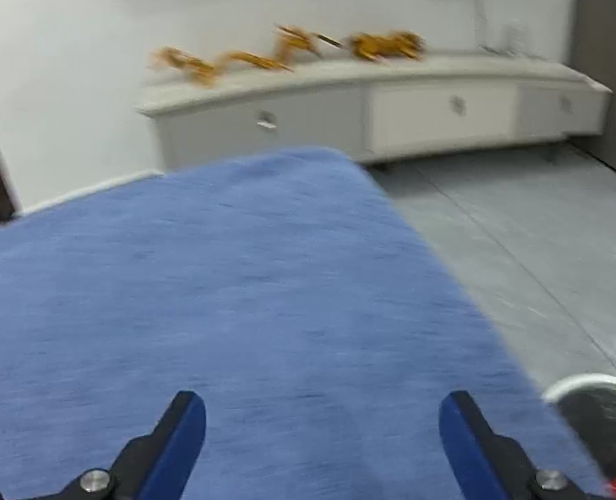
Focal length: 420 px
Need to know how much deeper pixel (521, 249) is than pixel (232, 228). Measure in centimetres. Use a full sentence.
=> The range offset of pixel (521, 249) beyond pixel (232, 228) is 72.6 cm.
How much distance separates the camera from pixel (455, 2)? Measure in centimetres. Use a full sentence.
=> The range from the camera to pixel (455, 2) is 134.1 cm.
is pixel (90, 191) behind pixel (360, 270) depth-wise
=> Yep.
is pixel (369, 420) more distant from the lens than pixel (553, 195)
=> Nope.
